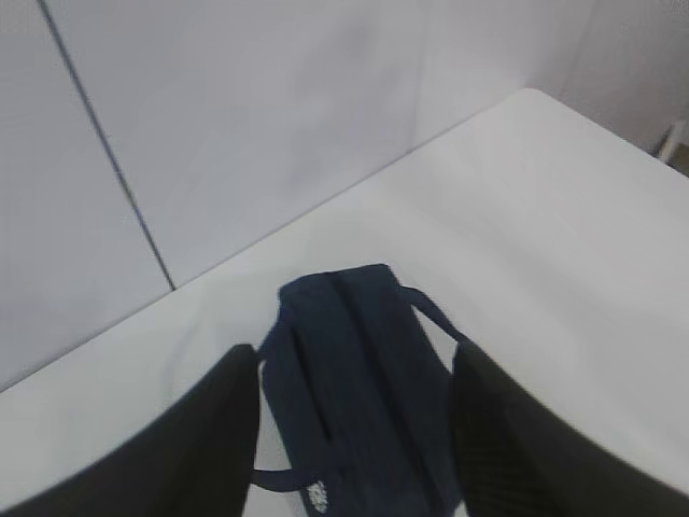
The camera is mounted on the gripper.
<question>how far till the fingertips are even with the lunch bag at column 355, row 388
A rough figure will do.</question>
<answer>22 cm.</answer>
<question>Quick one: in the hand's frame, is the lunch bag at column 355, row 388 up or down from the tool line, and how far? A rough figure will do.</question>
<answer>Down 16 cm.</answer>
